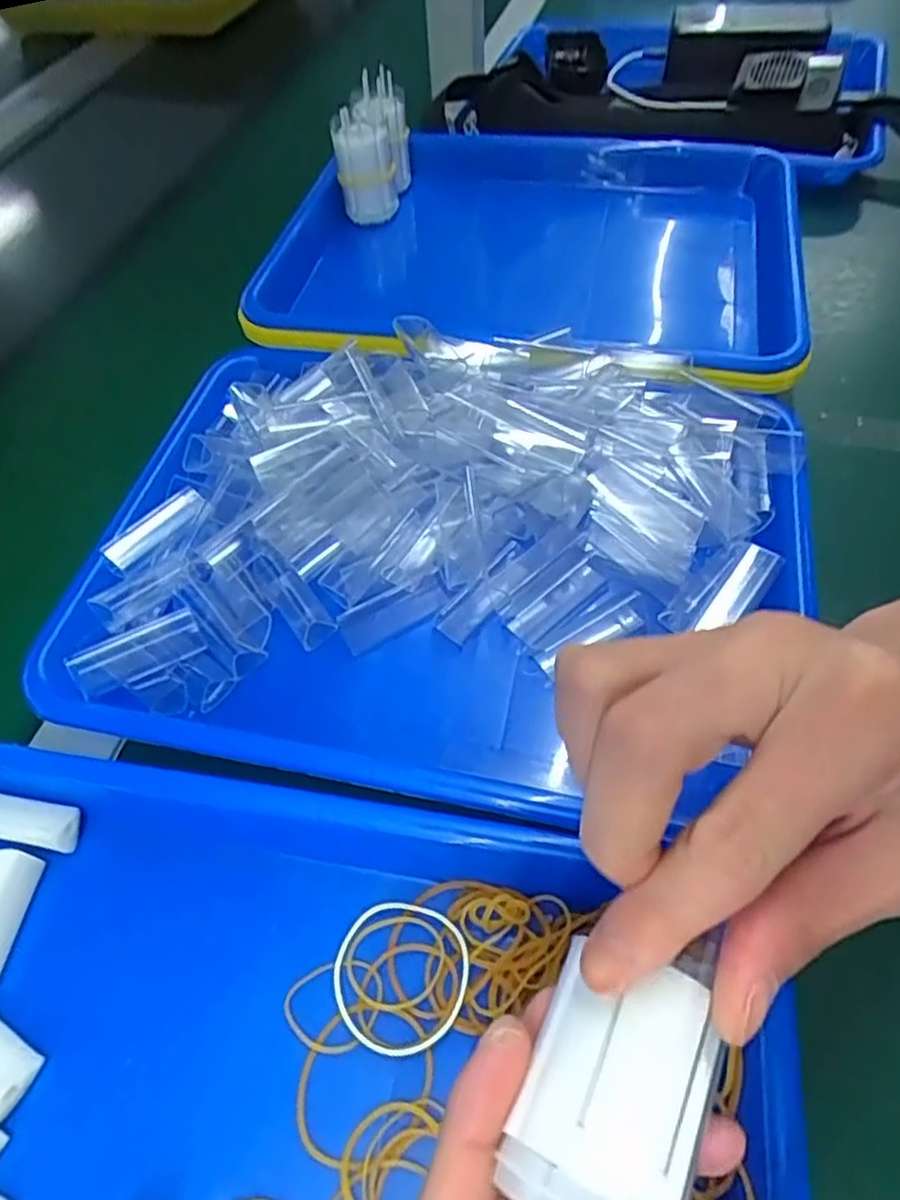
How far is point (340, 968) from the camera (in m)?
0.247
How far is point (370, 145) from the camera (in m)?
0.482
